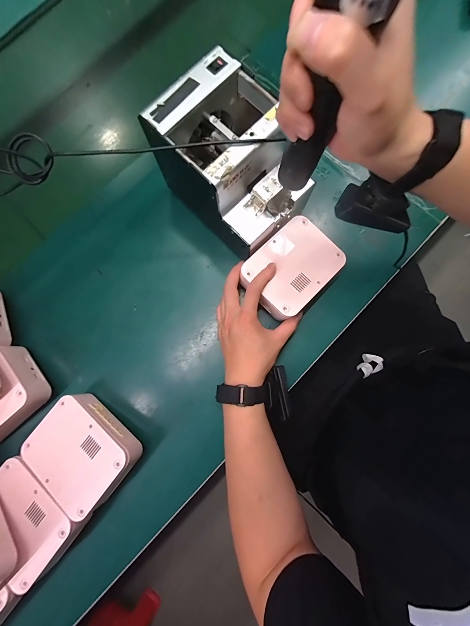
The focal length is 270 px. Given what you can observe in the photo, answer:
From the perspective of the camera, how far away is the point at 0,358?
352 millimetres

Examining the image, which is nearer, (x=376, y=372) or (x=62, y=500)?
(x=62, y=500)

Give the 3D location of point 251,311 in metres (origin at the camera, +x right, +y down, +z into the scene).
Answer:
(0.021, -0.002, 0.335)

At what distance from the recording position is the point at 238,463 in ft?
1.08

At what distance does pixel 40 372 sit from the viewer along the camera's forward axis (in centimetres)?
39.1

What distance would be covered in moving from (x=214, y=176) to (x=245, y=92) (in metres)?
0.13

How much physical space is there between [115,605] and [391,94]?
4.351ft

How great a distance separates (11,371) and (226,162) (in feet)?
1.24

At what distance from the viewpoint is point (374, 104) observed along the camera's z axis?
0.522 ft

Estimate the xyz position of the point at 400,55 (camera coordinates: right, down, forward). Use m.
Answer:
(0.099, -0.154, 0.159)

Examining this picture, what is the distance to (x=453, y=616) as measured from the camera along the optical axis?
0.452ft

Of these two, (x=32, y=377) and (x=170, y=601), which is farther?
(x=170, y=601)

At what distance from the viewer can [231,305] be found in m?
0.35

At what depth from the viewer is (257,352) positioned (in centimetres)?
34.0

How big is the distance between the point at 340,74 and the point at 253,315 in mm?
236

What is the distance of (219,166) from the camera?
28.2cm

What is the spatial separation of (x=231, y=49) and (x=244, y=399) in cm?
62.3

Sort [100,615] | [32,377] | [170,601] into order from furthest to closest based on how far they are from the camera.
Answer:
1. [170,601]
2. [100,615]
3. [32,377]

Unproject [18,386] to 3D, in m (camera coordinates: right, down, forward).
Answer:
(-0.281, 0.096, 0.344)

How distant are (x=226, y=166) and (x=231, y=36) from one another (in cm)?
41.8

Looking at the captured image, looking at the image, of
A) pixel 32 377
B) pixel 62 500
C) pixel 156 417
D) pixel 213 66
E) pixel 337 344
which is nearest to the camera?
pixel 213 66

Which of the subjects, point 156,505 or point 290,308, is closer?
point 290,308

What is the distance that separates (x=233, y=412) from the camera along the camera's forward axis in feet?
1.15
